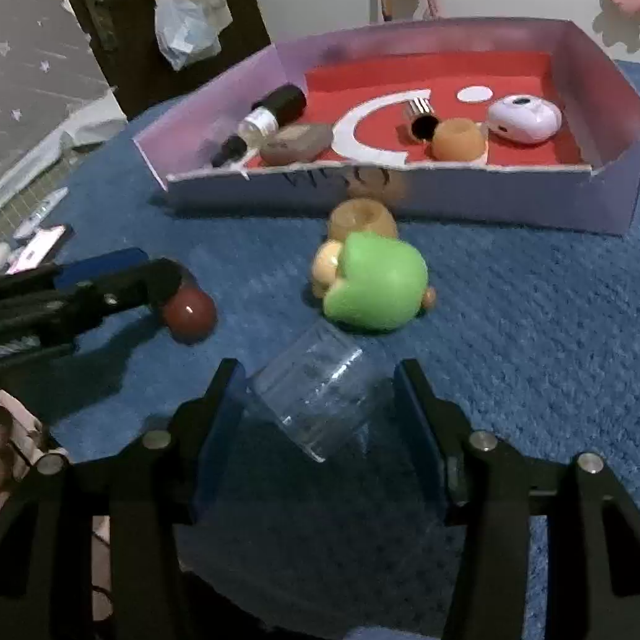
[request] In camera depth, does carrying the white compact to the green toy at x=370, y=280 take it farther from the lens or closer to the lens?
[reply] closer
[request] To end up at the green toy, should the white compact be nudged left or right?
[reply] left
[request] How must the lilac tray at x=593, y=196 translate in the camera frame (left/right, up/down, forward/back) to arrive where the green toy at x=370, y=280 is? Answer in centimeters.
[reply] 10.6 cm left, 3.7 cm down and 0.3 cm forward
